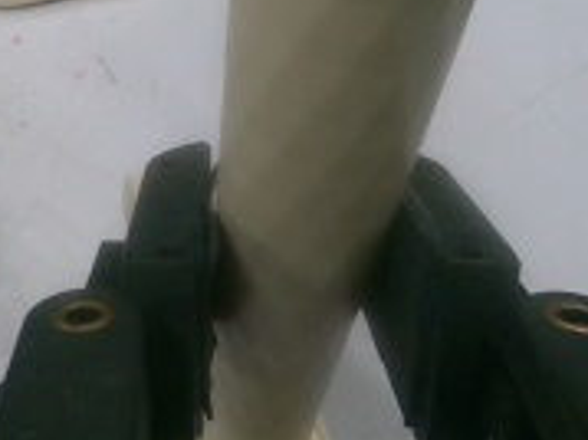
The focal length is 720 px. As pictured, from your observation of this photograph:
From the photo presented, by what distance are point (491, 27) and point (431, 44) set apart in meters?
0.302

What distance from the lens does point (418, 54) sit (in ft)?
0.228

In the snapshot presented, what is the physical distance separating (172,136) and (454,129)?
120mm

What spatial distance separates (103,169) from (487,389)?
0.232m

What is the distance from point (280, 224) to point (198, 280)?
0.013 m

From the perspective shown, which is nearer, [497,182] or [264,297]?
[264,297]

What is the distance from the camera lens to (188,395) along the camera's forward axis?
8.0cm

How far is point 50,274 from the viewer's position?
257mm

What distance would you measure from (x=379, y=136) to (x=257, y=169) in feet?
0.046

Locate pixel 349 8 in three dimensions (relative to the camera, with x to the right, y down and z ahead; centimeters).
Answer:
(0.5, -1.9, 6.4)

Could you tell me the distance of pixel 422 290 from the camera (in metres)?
0.080

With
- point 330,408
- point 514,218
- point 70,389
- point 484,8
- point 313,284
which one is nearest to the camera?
point 70,389

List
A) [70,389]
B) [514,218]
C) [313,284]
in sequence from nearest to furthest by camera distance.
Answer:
[70,389]
[313,284]
[514,218]

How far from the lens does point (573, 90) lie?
325mm

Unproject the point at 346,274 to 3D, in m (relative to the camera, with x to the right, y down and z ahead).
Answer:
(0.006, 0.007, 0.092)

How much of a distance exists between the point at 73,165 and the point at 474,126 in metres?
0.169

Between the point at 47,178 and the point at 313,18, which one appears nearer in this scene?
the point at 313,18

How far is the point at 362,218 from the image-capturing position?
0.280 ft

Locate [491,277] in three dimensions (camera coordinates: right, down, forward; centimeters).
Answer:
(2.1, 0.6, 7.8)

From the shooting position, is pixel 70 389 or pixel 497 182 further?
pixel 497 182

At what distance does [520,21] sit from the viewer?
353 mm

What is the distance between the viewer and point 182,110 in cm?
31.0

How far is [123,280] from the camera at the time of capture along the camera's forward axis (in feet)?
0.250
